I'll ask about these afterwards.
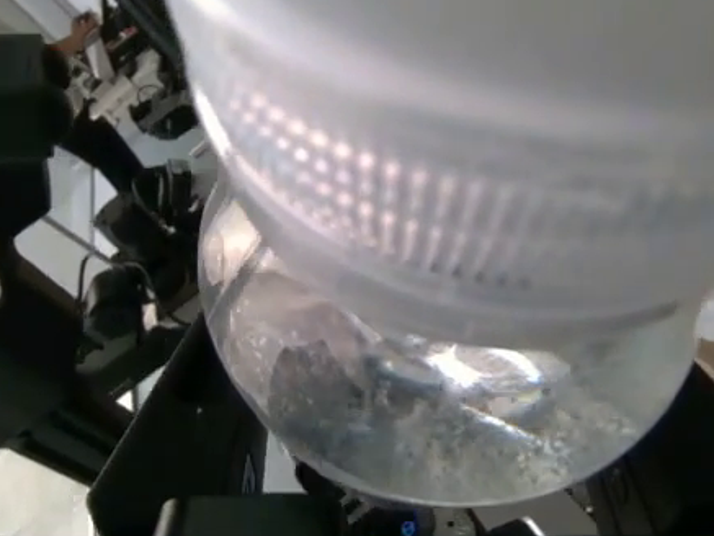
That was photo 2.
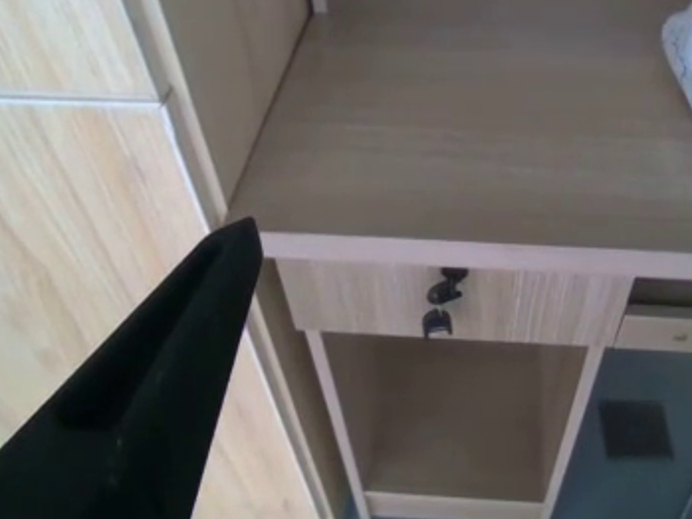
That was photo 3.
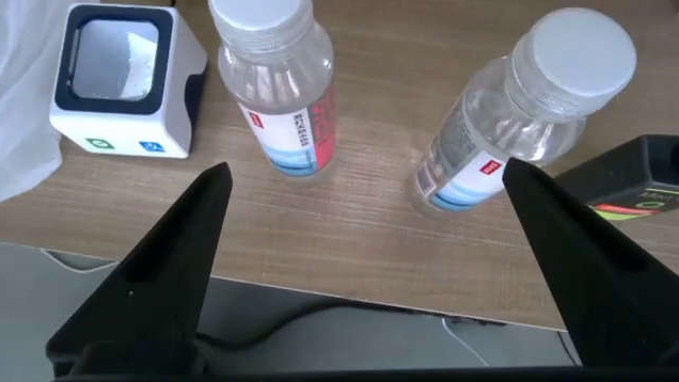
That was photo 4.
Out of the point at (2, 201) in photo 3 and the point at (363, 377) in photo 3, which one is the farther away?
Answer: the point at (363, 377) in photo 3
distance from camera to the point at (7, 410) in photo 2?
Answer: about 267 millimetres
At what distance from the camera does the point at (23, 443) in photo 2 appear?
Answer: about 285 millimetres
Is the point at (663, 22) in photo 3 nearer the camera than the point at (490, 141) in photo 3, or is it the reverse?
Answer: the point at (490, 141) in photo 3
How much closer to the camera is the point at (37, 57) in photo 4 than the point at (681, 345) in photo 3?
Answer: 273 millimetres
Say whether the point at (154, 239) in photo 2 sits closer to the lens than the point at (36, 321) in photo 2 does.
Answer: no
